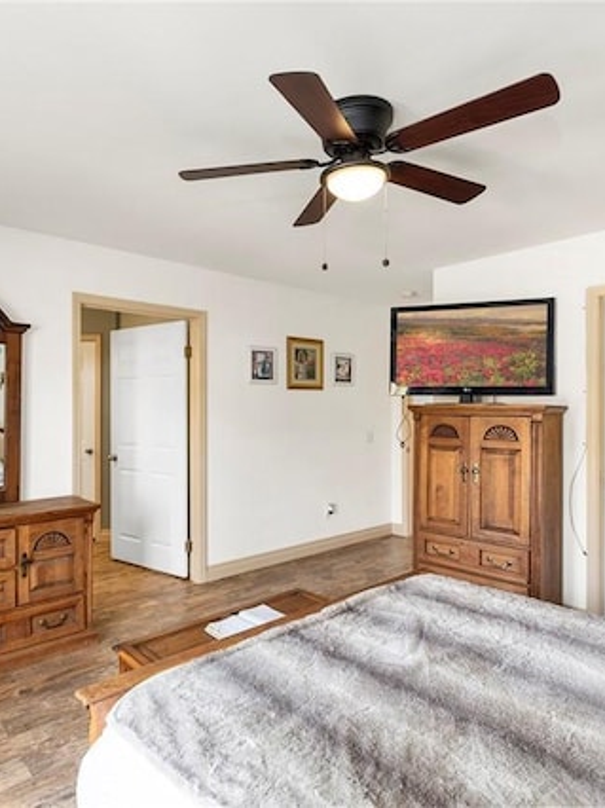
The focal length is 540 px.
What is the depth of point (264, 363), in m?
4.520
